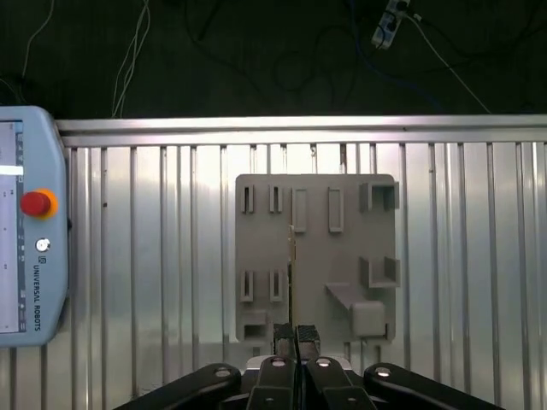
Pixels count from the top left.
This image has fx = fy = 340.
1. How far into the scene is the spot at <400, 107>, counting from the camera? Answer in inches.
51 inches
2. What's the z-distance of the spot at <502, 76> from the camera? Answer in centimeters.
131 centimeters
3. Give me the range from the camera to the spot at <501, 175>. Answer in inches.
18 inches
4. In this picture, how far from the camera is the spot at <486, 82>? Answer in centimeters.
131 centimeters
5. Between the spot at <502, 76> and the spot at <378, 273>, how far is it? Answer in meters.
1.31 meters
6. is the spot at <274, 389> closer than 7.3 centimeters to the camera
nope
